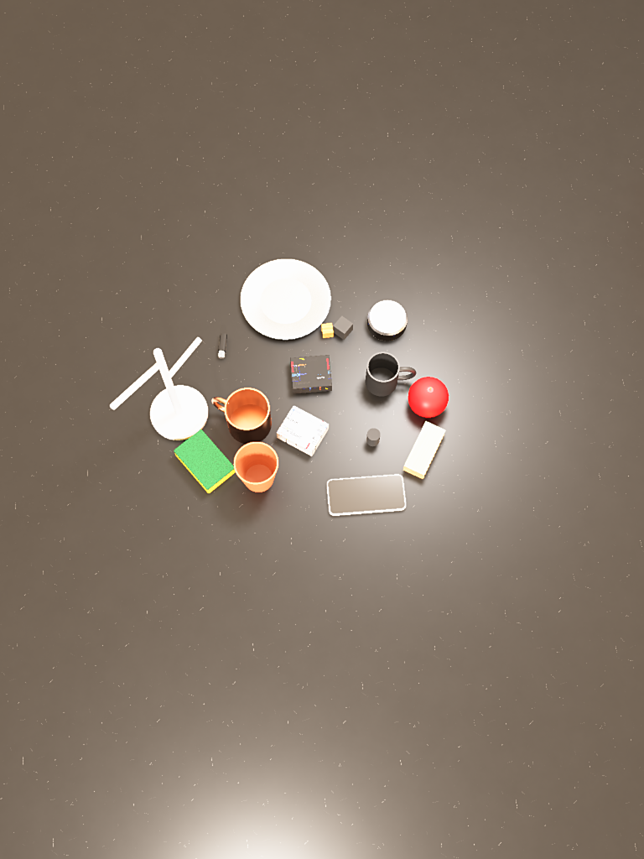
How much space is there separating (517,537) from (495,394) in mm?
308

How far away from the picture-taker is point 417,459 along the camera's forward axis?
201.4cm

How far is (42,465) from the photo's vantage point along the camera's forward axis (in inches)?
80.12

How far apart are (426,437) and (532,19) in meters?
1.142

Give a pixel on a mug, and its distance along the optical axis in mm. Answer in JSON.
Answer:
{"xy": [385, 373], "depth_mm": 2105}

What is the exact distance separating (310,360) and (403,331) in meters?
0.213

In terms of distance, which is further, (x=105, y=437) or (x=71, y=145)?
(x=71, y=145)

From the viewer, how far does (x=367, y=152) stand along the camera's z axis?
2.306 m

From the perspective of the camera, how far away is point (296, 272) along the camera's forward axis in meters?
2.183

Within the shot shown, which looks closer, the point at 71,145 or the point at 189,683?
the point at 189,683

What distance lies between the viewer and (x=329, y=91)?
7.763 ft

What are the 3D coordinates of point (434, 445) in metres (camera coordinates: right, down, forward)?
(0.229, 0.032, 2.025)

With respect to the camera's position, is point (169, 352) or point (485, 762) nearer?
point (485, 762)

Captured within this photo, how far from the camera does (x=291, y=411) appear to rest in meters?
2.047

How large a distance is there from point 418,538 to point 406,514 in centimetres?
5.5

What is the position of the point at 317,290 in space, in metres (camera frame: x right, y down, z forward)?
(-0.010, -0.302, 2.167)

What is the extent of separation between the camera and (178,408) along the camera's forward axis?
203.2 cm

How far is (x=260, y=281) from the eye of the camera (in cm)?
217.5
